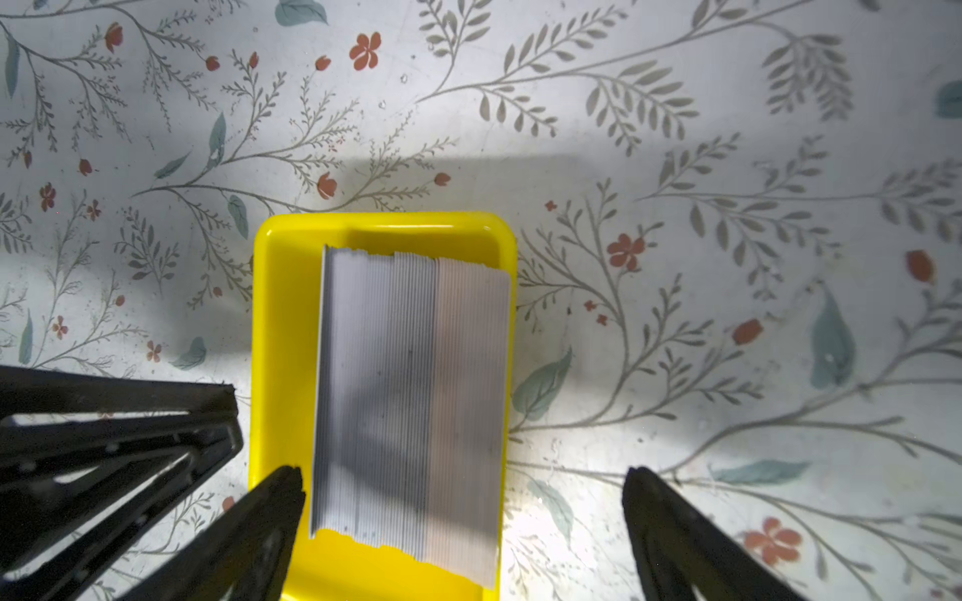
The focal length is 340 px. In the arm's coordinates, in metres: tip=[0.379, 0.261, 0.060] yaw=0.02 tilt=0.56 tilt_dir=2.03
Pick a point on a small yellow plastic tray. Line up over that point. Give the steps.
Small yellow plastic tray: pixel (338, 568)
Going straight down, the gripper lands at: (468, 487)
Gap right in the picture ~ -0.055 m
Gap up in the picture ~ -0.043 m
Picture right, in the arm's axes = (cos(yaw), sin(yaw)) = (cos(0.02), sin(0.02)) = (1.000, 0.020)
Picture up, in the arm's axes = (-sin(yaw), cos(yaw)) = (-0.020, 1.000)
Move = gap right * picture right + gap up * picture up = -0.055 * (1.000, 0.020) + (-0.043) * (-0.020, 1.000) = (-0.054, -0.044) m
New position = tip + move = (0.379, 0.261) + (-0.054, -0.044) = (0.325, 0.217) m
Length of the move = sqrt((-0.054)**2 + (-0.044)**2) = 0.070 m
Lined up already (within 0.02 m)? 0.070 >= 0.02, so no
